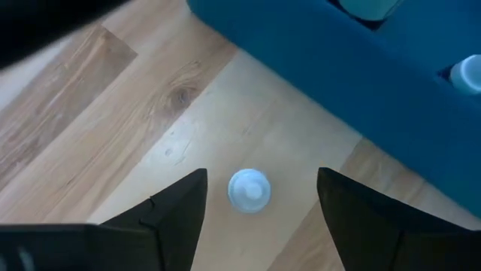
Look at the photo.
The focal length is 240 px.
**Sideways adjustment for the white cap near [464, 76] in cm? Reply in plain English.**
The side offset from the fingertips to the white cap near [464, 76] works out to 9.3 centimeters right.

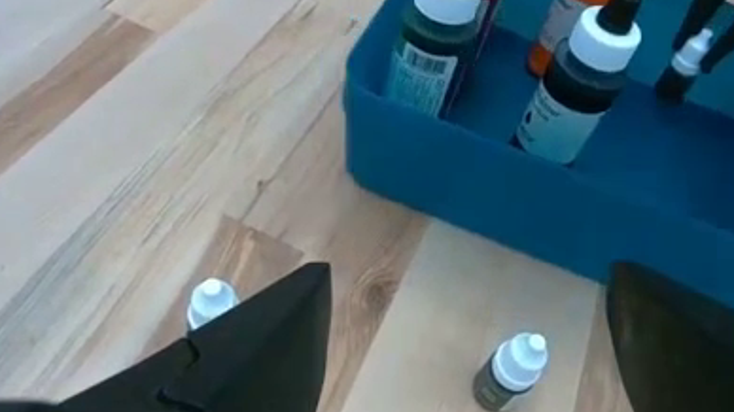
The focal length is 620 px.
**Sideways adjustment for the white-topped bottle near [513, 369] in cm? Reply in plain English.**
The side offset from the fingertips to the white-topped bottle near [513, 369] works out to 2.5 centimeters right.

